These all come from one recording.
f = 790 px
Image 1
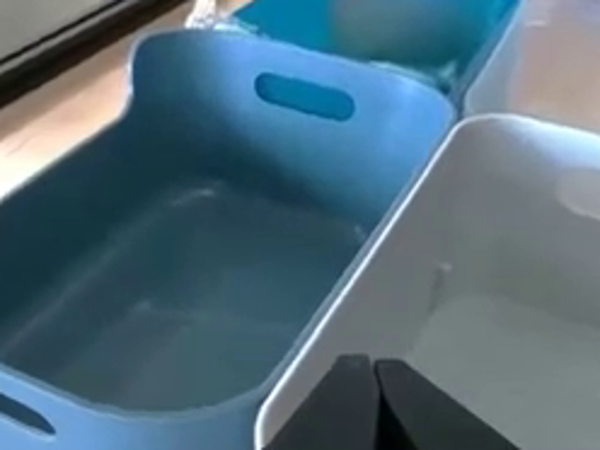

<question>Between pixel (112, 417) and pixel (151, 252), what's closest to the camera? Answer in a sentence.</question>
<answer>Comparing pixel (112, 417) and pixel (151, 252), the smaller distance from the camera belongs to pixel (112, 417).</answer>
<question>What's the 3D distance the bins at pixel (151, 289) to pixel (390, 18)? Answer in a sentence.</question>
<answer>The 3D distance between the bins at pixel (151, 289) and pixel (390, 18) comes to 265 mm.</answer>
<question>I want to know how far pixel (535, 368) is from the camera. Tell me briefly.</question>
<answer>Pixel (535, 368) sits 297 mm from the camera.</answer>
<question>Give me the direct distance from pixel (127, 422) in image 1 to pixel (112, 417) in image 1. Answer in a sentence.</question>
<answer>distance from pixel (127, 422) in image 1 to pixel (112, 417) in image 1 is roughly 4 mm</answer>
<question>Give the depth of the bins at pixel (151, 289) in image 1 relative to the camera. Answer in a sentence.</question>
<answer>Relative to the camera, the bins at pixel (151, 289) in image 1 sits at a depth of 325 mm.</answer>
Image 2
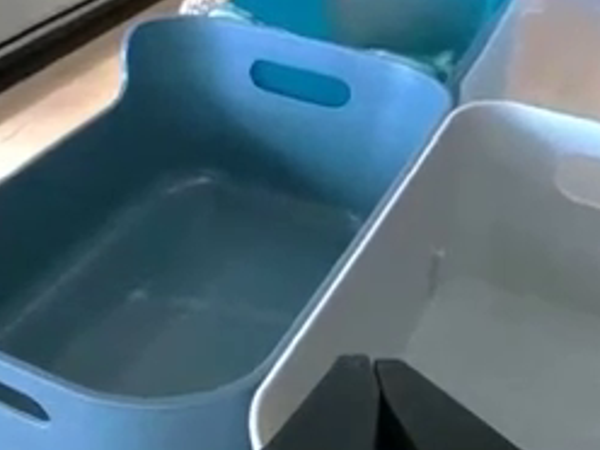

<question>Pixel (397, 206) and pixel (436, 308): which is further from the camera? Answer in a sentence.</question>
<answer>Checking pixel (397, 206) against pixel (436, 308), the farther from the camera turns out to be pixel (436, 308).</answer>
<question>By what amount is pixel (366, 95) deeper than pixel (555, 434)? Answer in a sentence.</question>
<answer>From the viewpoint, pixel (366, 95) is farther than pixel (555, 434) by approximately 61 mm.</answer>
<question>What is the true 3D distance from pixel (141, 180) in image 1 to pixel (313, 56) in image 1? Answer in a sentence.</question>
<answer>Pixel (141, 180) in image 1 and pixel (313, 56) in image 1 sit about 94 mm from each other.</answer>
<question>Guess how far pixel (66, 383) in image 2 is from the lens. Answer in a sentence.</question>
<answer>The estimated depth of pixel (66, 383) in image 2 from the camera is 179 mm.</answer>
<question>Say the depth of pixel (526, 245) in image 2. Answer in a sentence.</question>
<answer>Along the camera's viewing axis, pixel (526, 245) in image 2 is 314 mm out.</answer>
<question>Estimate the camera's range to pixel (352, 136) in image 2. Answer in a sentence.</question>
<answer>The distance between the camera and pixel (352, 136) in image 2 comes out to 341 mm.</answer>
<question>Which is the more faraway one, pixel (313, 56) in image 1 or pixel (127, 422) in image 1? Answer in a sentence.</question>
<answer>Of the pair pixel (313, 56) in image 1 and pixel (127, 422) in image 1, the one farther out is pixel (313, 56) in image 1.</answer>
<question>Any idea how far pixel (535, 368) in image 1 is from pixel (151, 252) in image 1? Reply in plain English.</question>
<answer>Straight-line distance, pixel (535, 368) in image 1 to pixel (151, 252) in image 1: 167 mm.</answer>
